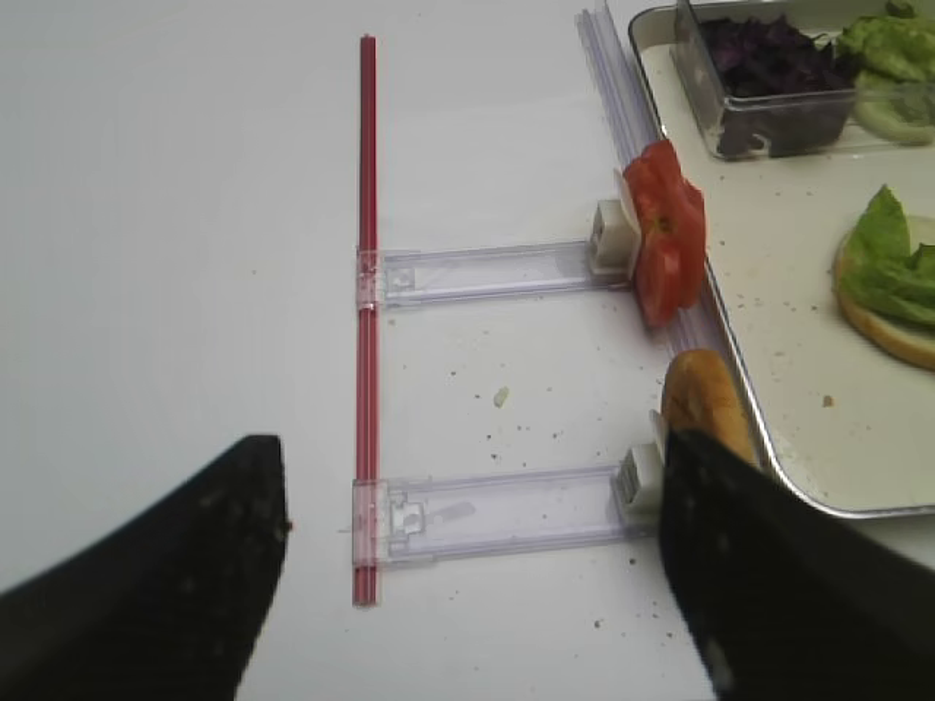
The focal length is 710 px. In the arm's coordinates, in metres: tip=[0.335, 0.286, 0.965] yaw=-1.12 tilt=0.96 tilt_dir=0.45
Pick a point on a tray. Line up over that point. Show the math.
Tray: pixel (842, 412)
Spot straight below the gripper: (465, 665)
Error right in the picture ≈ 0.186 m
Error up in the picture ≈ 0.110 m
Picture right, in the arm's axes = (cos(yaw), sin(yaw)) = (cos(-1.12), sin(-1.12)) = (0.436, -0.900)
Picture up, in the arm's axes = (-sin(yaw), cos(yaw)) = (0.900, 0.436)
Move = error right * picture right + error up * picture up = 0.186 * (0.436, -0.900) + 0.110 * (0.900, 0.436) = (0.180, -0.119) m
New position = tip + move = (0.335, 0.286) + (0.180, -0.119) = (0.515, 0.167) m
Distance to move = sqrt(0.180^2 + (-0.119)^2) = 0.216 m
Lined up before moving (within 0.02 m)? 0.216 >= 0.02, so no
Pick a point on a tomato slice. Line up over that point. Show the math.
Tomato slice: pixel (658, 269)
Spot straight below the gripper: (465, 665)
Error right in the picture ≈ 0.095 m
Error up in the picture ≈ 0.168 m
Picture right, in the arm's axes = (cos(yaw), sin(yaw)) = (cos(-1.12), sin(-1.12)) = (0.436, -0.900)
Picture up, in the arm's axes = (-sin(yaw), cos(yaw)) = (0.900, 0.436)
Move = error right * picture right + error up * picture up = 0.095 * (0.436, -0.900) + 0.168 * (0.900, 0.436) = (0.193, -0.012) m
New position = tip + move = (0.335, 0.286) + (0.193, -0.012) = (0.528, 0.274) m
Distance to move = sqrt(0.193^2 + (-0.012)^2) = 0.193 m
Lined up before moving (within 0.02 m)? 0.193 >= 0.02, so no
